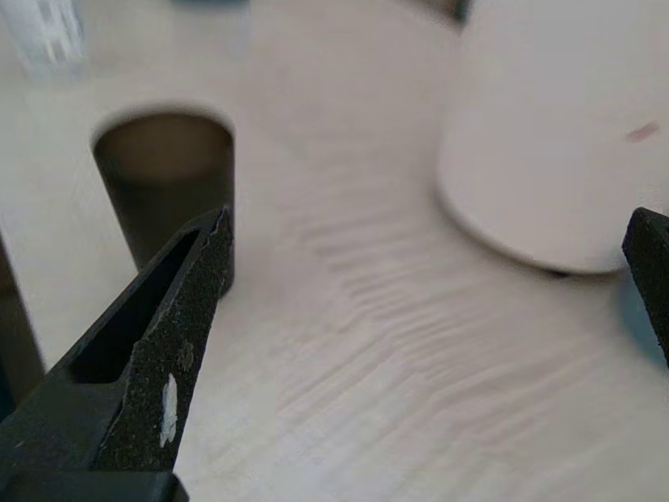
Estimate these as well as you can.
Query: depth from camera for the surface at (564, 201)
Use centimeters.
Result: 33.7 cm
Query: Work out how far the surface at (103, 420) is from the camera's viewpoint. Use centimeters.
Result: 7.5 cm
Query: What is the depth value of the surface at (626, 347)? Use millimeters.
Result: 357 mm
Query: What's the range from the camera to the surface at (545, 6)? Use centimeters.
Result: 28.8 cm
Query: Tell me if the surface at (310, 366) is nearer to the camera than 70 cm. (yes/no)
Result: yes
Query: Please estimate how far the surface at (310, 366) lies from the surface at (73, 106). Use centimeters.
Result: 39.4 cm
